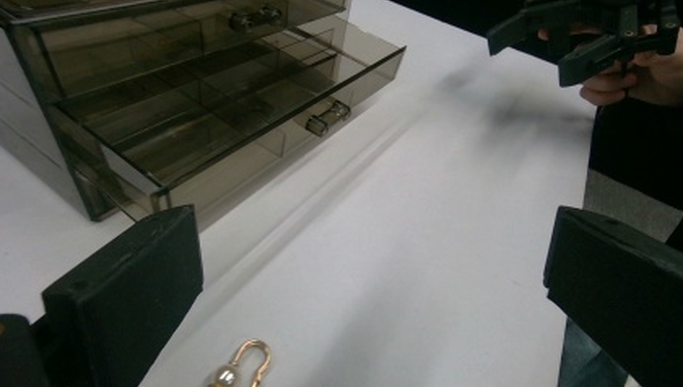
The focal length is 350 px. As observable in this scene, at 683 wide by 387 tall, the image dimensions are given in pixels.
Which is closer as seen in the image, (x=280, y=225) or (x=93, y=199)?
(x=93, y=199)

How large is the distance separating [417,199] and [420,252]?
4.8cm

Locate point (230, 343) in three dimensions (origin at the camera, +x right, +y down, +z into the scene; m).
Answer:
(-0.052, 0.071, 0.166)

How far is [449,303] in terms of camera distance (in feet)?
0.668

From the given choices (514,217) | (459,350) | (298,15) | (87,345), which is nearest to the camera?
(87,345)

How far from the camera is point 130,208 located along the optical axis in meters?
0.158

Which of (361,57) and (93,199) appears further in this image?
(361,57)

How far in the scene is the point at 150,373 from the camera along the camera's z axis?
150 millimetres

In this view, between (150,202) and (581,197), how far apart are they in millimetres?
325

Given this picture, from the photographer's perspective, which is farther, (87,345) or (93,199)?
(93,199)

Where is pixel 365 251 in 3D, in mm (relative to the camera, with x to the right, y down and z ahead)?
(15, 36, 218)

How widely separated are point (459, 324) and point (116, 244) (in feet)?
0.587

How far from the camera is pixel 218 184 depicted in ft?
0.540

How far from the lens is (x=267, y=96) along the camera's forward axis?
26.4 centimetres

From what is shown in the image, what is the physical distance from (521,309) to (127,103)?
244mm

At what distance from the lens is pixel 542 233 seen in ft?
0.852

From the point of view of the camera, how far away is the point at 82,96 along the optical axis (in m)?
0.151

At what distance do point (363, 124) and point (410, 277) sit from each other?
155 mm

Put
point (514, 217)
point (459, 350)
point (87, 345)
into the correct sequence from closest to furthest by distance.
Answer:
point (87, 345) < point (459, 350) < point (514, 217)

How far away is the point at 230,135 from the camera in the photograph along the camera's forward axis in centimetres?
24.1

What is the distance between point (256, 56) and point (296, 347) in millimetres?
194

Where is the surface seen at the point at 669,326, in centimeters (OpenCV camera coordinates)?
(5.7, 2.3, 6.1)

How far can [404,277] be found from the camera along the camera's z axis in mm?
210
